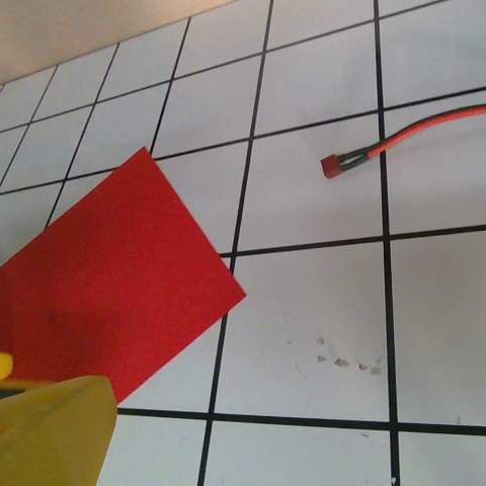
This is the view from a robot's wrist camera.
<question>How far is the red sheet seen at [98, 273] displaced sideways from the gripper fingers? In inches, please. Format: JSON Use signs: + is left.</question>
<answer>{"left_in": 5.9}</answer>
